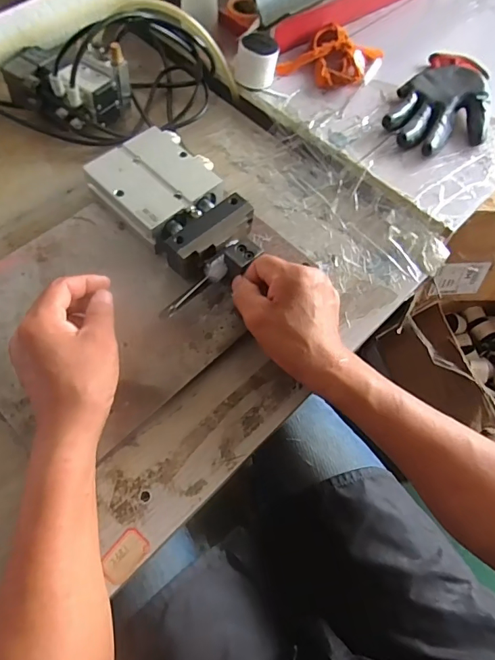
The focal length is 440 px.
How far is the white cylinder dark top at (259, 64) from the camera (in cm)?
55.8
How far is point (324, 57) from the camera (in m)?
0.58
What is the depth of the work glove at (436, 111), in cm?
56.6
